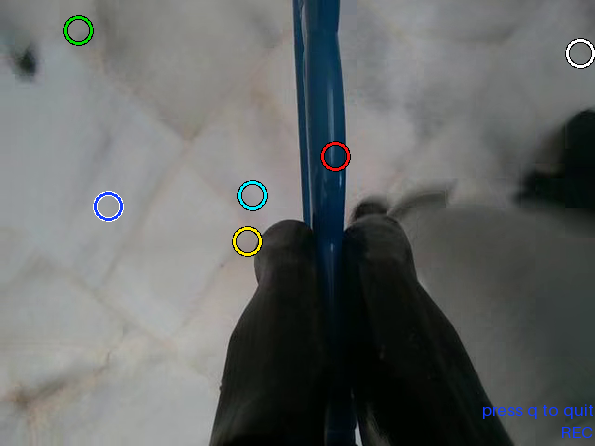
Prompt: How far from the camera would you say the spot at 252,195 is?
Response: Roughly 58 centimeters.

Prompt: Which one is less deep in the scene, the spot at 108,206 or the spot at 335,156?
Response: The spot at 335,156.

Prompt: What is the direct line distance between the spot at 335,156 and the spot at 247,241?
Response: Roughly 52 centimeters.

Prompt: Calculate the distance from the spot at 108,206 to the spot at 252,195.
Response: Roughly 23 centimeters.

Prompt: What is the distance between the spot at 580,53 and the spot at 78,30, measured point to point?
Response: Roughly 74 centimeters.

